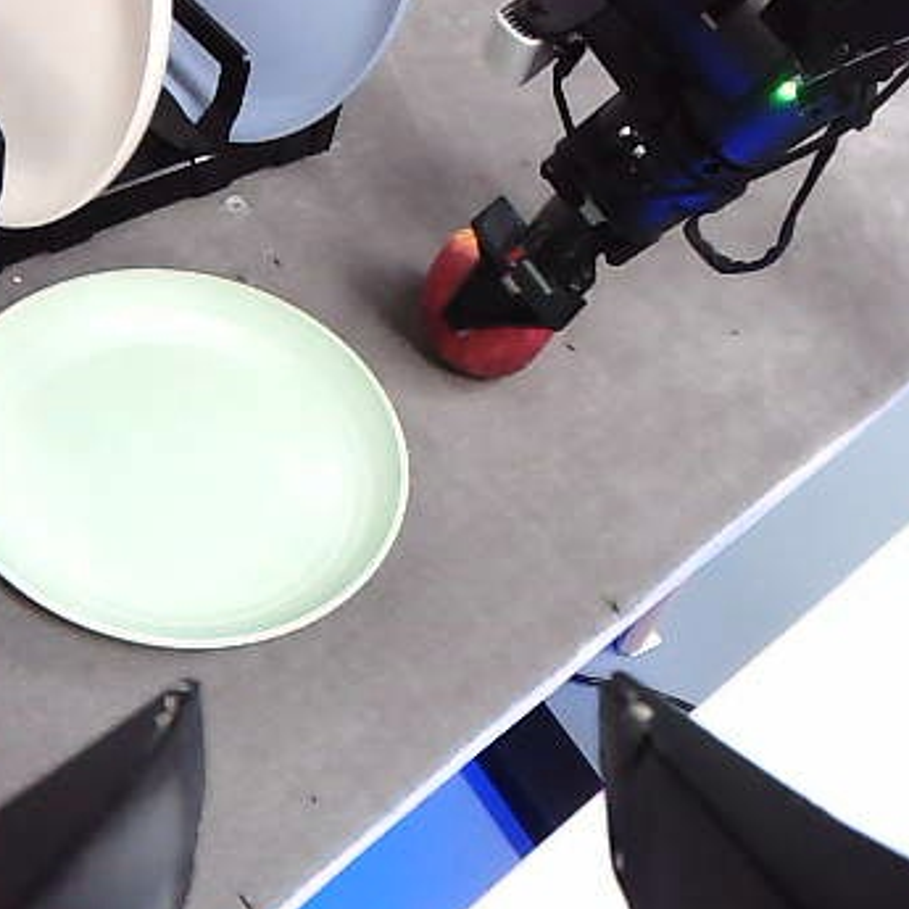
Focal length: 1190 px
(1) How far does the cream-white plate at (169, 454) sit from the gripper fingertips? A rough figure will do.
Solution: About 16 inches.
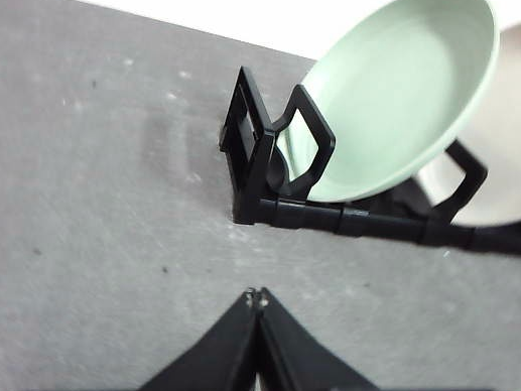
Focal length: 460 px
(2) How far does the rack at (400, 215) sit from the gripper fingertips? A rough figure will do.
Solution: About 11 inches.
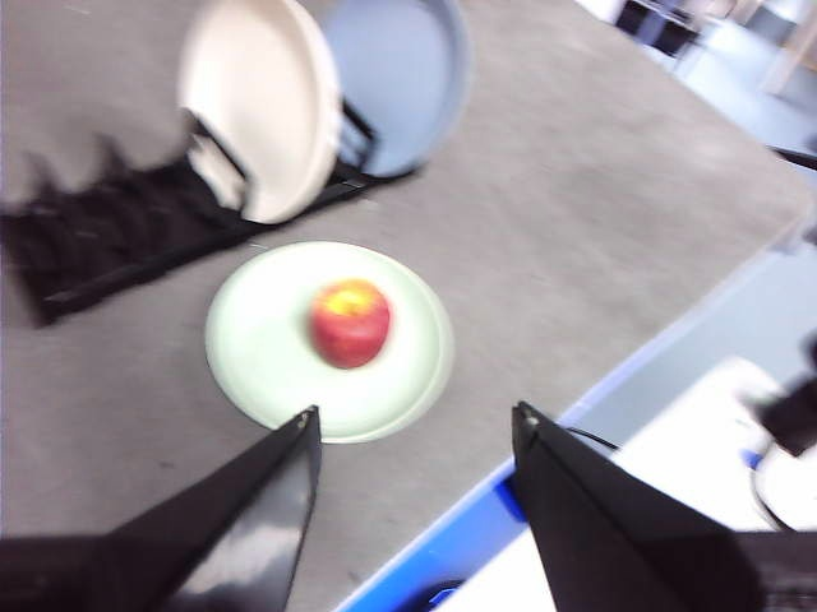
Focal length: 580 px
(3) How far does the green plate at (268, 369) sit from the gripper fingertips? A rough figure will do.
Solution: About 15 inches.
